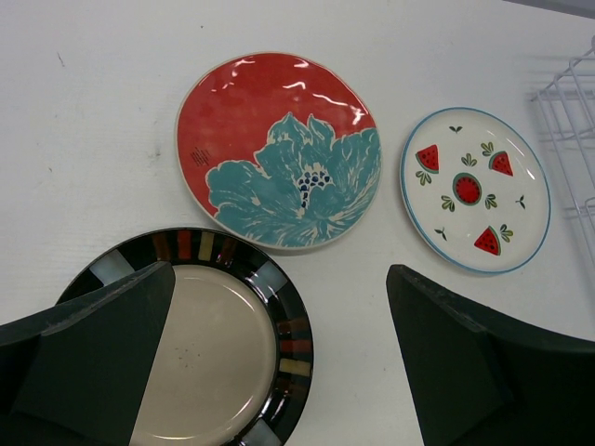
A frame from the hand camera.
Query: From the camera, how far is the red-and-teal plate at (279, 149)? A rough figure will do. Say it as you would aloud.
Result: Thirty-eight centimetres.
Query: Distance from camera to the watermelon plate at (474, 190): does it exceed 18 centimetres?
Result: Yep.
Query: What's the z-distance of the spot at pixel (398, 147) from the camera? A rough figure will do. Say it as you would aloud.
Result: Forty-three centimetres.
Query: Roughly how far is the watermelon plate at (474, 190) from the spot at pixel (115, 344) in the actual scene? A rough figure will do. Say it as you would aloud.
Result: Forty-four centimetres.
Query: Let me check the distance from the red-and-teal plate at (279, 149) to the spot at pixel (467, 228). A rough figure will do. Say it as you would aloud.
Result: Twenty-four centimetres.
